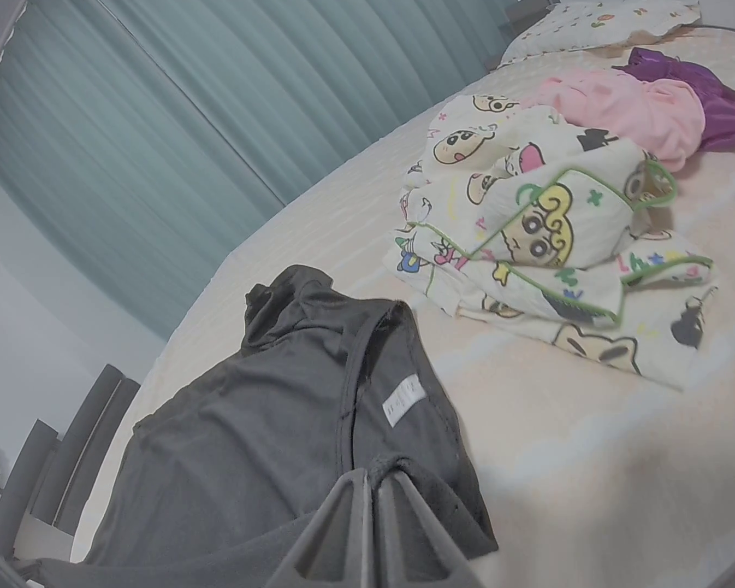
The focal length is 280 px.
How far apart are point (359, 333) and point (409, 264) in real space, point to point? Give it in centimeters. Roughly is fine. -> 8 centimeters
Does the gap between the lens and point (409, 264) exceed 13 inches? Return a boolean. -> false
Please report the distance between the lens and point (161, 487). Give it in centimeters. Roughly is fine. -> 25 centimeters
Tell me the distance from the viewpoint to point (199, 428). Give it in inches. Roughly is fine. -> 11 inches
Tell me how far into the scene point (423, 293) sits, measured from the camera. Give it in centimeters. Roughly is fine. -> 24 centimeters
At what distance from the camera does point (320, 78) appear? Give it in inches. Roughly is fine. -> 49 inches
